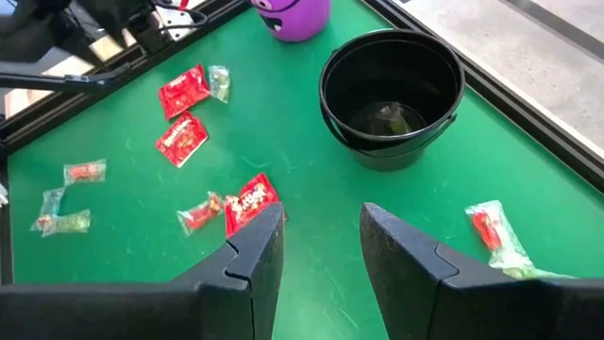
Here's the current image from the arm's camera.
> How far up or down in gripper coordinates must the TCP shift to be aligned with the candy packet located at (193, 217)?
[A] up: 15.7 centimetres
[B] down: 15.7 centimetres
[B]
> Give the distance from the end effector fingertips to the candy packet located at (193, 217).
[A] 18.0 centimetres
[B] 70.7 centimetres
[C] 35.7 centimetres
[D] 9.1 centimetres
[C]
